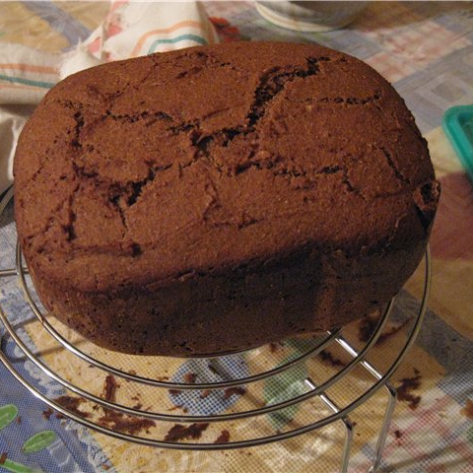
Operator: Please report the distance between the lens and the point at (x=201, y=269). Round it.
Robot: 37 cm
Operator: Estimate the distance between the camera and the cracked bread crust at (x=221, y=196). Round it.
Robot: 37 cm
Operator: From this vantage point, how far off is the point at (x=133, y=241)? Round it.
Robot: 37 cm
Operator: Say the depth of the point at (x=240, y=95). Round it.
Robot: 40 cm
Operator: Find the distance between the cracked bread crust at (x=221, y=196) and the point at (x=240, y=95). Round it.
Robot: 6 cm
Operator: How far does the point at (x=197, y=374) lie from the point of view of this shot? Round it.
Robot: 47 cm
